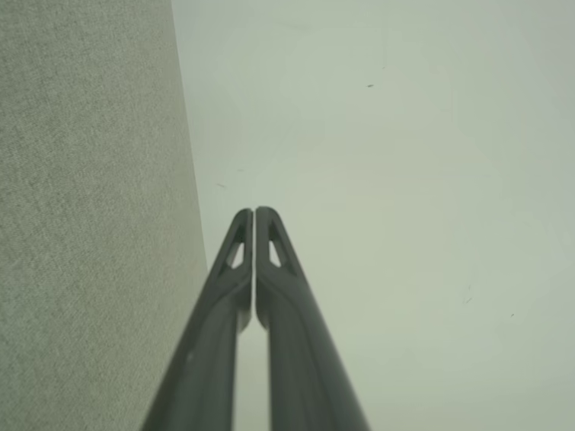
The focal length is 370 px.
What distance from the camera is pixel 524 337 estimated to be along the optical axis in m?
0.673

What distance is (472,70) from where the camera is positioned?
45.5 cm

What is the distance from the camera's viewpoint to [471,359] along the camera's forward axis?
0.680 m

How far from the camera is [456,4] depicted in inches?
16.92

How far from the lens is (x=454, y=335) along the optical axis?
2.215 feet

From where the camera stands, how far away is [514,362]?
67.9 cm
